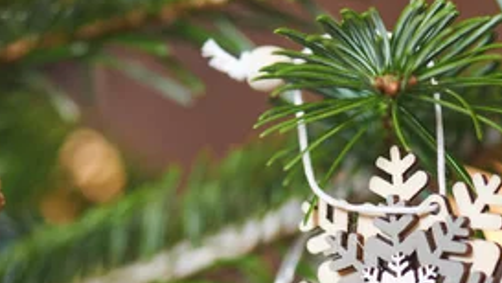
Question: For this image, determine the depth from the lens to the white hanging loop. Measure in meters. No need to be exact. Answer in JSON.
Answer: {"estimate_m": 0.39}

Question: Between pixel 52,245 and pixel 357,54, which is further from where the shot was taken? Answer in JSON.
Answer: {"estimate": "pixel 52,245"}

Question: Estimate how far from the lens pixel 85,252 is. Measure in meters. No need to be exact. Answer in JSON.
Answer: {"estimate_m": 0.50}

